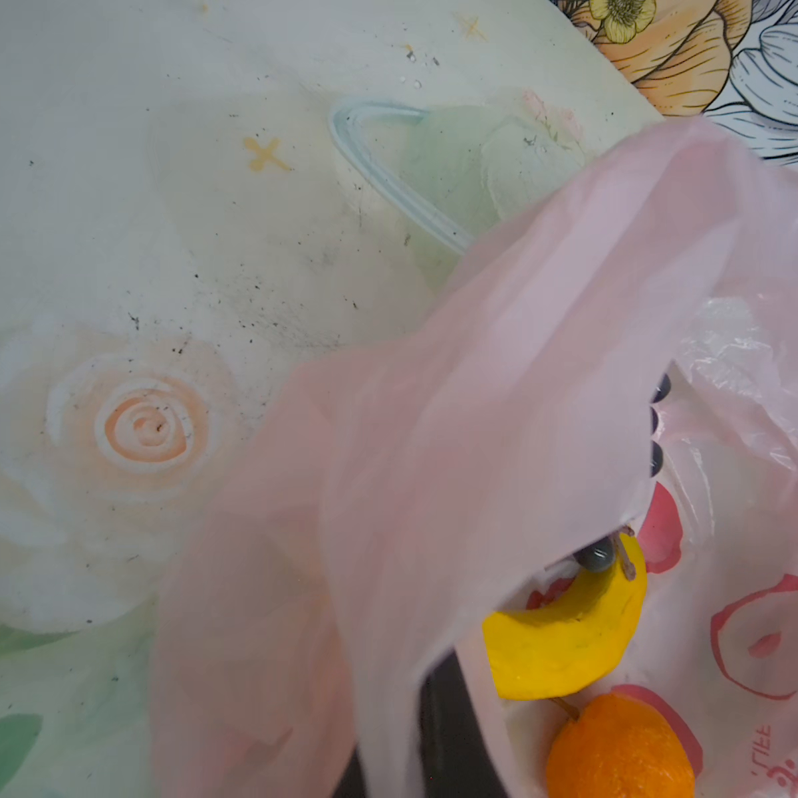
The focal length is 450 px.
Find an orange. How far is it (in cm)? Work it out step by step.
Position in the image: (616, 755)
Edge pixels: (552, 745), (681, 745)
Size in the image = 681 - 552 = 129 px
Actual size ≈ 4.8 cm
Distance from the camera = focal length * actual size / size in the image = 450 * 4.8 / 129 = 16.7 cm
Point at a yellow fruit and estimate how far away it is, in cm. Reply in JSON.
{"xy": [558, 646], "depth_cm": 17.6}
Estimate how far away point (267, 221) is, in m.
0.21
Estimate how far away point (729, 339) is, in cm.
21.7
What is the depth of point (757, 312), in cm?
20.8
